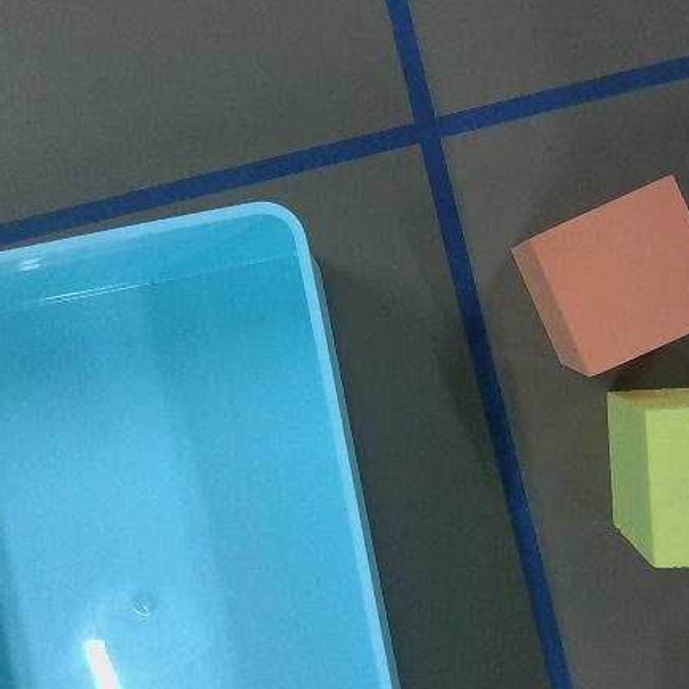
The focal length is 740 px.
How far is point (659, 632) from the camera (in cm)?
36.1
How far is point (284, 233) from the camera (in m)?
0.290
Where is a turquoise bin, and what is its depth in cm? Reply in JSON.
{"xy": [128, 505], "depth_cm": 36.0}
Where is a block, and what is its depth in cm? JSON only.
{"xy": [619, 279], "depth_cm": 29.8}
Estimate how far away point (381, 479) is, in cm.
36.0
